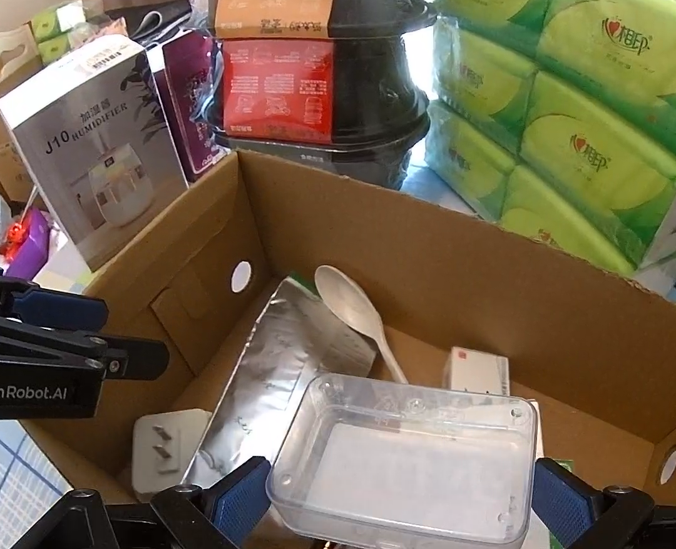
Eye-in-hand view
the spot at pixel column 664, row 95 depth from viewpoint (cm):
18.9
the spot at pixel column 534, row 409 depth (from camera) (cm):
12.7
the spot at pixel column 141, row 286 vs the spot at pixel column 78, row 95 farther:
spot at pixel column 78, row 95
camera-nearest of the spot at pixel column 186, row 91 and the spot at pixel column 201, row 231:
spot at pixel column 201, row 231
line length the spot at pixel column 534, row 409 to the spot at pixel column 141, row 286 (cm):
22.4
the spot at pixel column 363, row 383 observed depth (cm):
15.0
